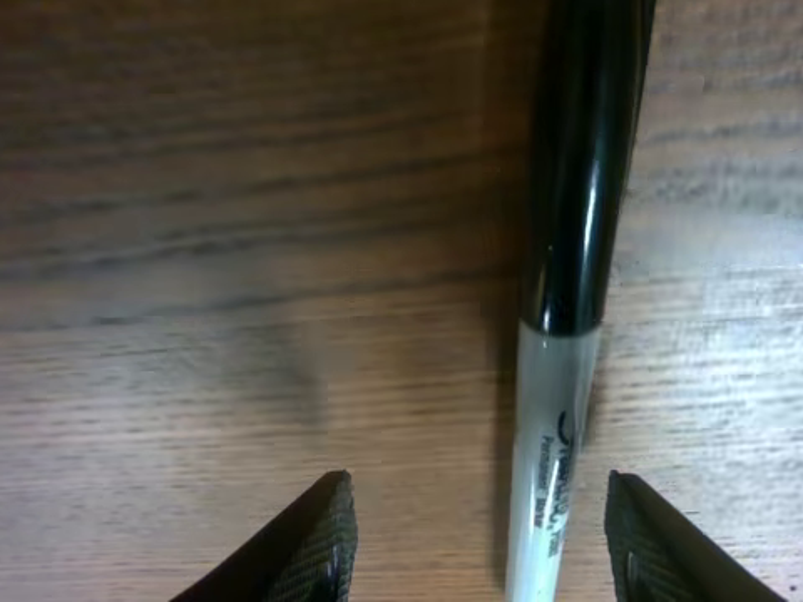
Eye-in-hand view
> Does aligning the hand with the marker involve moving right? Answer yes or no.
yes
